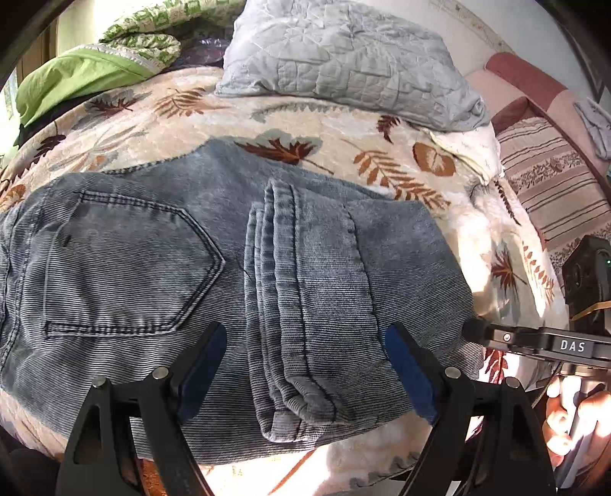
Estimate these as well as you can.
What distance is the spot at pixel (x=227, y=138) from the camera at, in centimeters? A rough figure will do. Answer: Around 26 cm
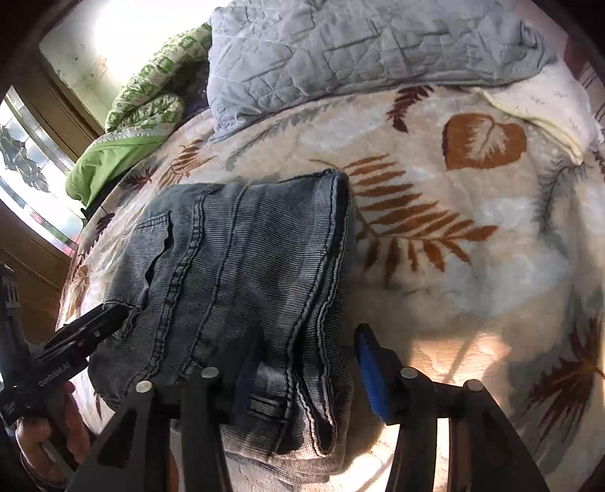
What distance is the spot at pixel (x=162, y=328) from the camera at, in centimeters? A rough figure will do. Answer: Around 13 cm
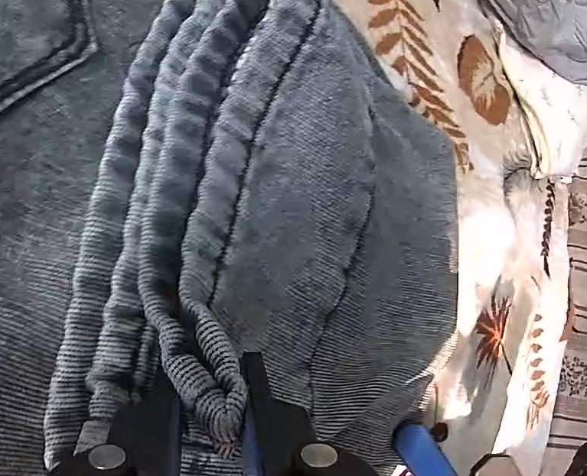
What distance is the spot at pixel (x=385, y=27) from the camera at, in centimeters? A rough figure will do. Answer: Around 30 cm
